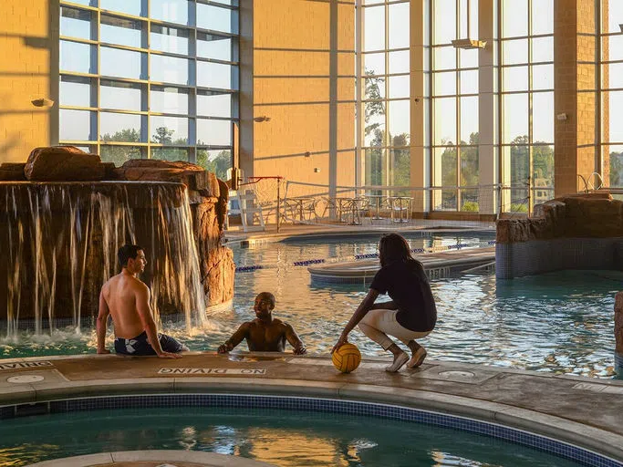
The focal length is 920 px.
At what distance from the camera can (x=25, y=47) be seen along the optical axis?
18419mm

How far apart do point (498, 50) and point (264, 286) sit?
15922 mm

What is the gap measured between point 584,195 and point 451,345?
754 centimetres

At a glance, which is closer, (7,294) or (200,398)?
(200,398)

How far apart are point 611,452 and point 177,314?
216 inches

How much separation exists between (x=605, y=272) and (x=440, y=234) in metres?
8.24

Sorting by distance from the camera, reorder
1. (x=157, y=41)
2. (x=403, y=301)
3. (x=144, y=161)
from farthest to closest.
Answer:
(x=157, y=41) → (x=144, y=161) → (x=403, y=301)

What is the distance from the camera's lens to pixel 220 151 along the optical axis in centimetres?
2442

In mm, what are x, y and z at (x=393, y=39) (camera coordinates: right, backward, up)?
(2522, -28328, 5956)

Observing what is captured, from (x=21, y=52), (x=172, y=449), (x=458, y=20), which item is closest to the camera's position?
(x=172, y=449)

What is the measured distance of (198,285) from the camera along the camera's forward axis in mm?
9321

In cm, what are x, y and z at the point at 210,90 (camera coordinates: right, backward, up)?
(-264, -2400, 372)

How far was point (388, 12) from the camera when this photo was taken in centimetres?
2842

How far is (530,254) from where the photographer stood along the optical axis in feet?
43.9

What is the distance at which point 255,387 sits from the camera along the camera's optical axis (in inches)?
212

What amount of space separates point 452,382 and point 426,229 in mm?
16456

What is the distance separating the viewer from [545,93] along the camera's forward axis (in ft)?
83.6

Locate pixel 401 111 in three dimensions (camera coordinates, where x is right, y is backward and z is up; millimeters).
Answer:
(2770, -28283, 3736)

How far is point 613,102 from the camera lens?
24486 millimetres

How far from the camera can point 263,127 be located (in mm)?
24774

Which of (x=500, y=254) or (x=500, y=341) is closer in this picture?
(x=500, y=341)

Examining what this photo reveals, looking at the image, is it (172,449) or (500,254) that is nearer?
(172,449)

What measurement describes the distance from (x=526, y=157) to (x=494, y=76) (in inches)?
95.8
